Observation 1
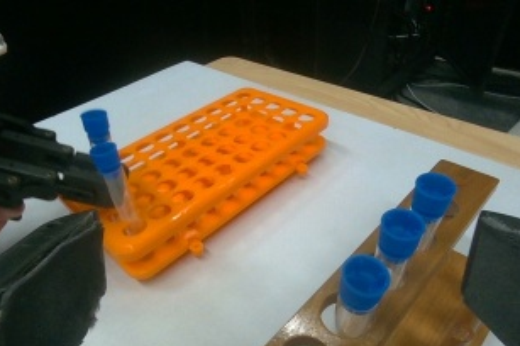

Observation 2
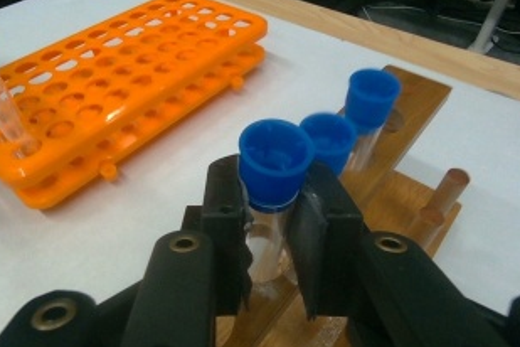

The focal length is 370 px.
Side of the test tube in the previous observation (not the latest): left.
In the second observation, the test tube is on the right.
